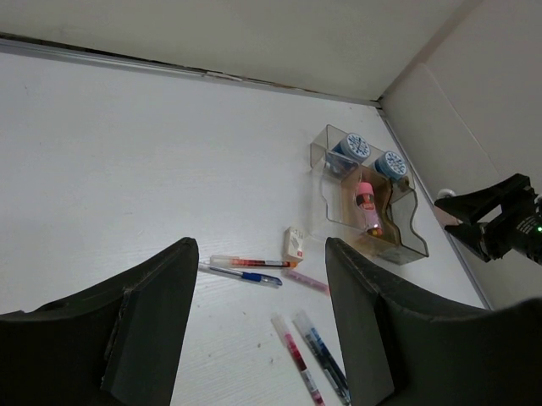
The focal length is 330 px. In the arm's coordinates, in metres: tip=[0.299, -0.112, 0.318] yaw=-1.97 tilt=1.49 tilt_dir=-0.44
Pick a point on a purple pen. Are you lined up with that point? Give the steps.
Purple pen: at (320, 287)
Going straight down, the gripper lands at: (144, 356)
Error right in the picture ≈ 0.252 m
Error up in the picture ≈ 0.126 m
Picture right, in the arm's axes = (cos(yaw), sin(yaw)) = (cos(-1.97), sin(-1.97)) = (-0.389, -0.921)
Picture up, in the arm's axes = (-sin(yaw), cos(yaw)) = (0.921, -0.389)
Move = error right × picture right + error up × picture up = 0.252 × (-0.389, -0.921) + 0.126 × (0.921, -0.389) = (0.018, -0.281) m
Target = tip + move = (0.299, -0.112) + (0.018, -0.281) = (0.317, -0.393) m
Length of the move = √(0.018² + (-0.281)²) = 0.282 m
Lined up (within 0.02 m)? 0.282 ≥ 0.02, so no
